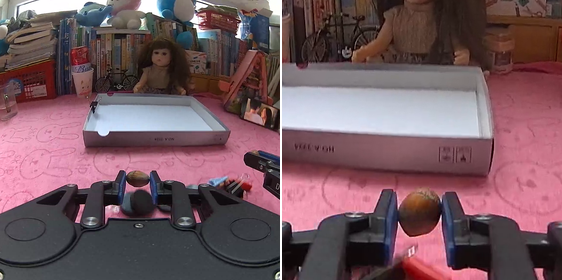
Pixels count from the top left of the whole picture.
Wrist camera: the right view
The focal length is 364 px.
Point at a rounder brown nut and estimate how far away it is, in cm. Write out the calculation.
Position in the image: (421, 211)
Edge pixels: (418, 189), (421, 235)
Size in the image = √((421 − 418)² + (235 − 189)²) = 46 px
Real size ≈ 1.6 cm
Depth = focal length × real size ÷ size in the image = 364 × 1.6 ÷ 46 = 12.7 cm
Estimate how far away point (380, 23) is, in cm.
62.1
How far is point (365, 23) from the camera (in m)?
0.66
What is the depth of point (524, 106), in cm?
45.5
